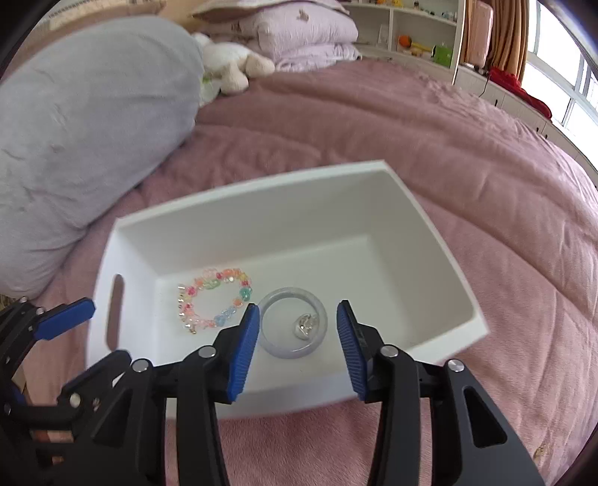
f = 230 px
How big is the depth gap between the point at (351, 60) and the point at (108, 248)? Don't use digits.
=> twenty-six inches
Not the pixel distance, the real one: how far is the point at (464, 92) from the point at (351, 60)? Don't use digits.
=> twenty-two inches
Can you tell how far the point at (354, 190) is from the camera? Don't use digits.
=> eight inches
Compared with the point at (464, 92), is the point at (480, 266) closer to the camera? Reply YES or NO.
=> YES
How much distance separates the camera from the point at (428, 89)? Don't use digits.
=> twenty-four inches
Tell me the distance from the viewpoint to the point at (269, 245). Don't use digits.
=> ten inches
